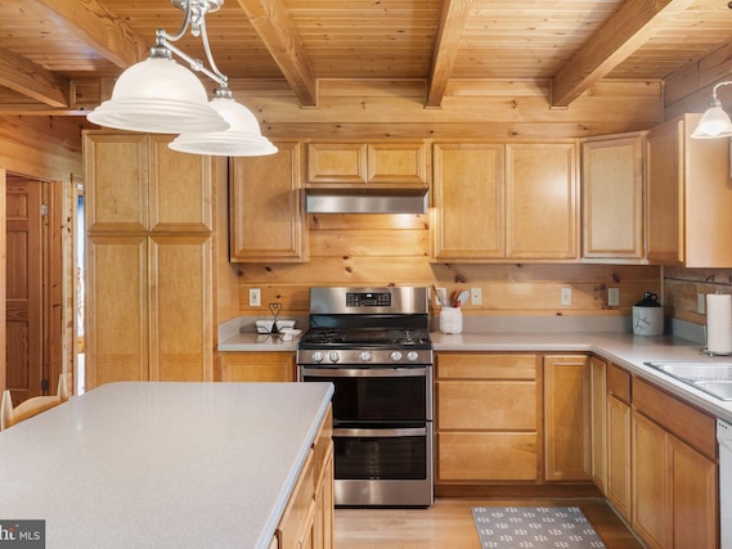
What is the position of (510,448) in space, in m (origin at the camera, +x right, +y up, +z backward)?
(0.81, -0.98, -3.13)

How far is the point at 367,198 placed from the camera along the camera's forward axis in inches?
127

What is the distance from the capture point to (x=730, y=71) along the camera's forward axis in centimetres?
282

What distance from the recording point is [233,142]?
5.20 ft

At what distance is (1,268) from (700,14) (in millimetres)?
4492

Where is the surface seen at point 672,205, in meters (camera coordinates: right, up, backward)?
(1.56, 0.35, -2.81)

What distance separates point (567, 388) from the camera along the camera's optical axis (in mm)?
3102

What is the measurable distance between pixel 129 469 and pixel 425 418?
205cm

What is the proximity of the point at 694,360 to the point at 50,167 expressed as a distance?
4622 mm

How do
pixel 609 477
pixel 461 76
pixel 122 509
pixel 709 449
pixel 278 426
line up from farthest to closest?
pixel 461 76
pixel 609 477
pixel 709 449
pixel 278 426
pixel 122 509

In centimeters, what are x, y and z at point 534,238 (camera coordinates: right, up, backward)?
(102, 22, -336)

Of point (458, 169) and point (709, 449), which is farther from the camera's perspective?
point (458, 169)

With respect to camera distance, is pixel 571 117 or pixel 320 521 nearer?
pixel 320 521

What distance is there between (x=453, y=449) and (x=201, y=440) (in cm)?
202

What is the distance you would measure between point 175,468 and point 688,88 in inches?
134

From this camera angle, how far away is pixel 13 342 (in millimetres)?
4455

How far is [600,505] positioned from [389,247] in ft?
6.41

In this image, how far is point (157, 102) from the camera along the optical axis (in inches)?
46.5

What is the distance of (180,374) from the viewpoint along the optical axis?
3.15 m

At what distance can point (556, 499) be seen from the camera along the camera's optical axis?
3.17 m

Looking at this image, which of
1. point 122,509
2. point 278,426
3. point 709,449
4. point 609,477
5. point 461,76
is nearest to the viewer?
point 122,509

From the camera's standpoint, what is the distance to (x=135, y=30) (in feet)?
9.24
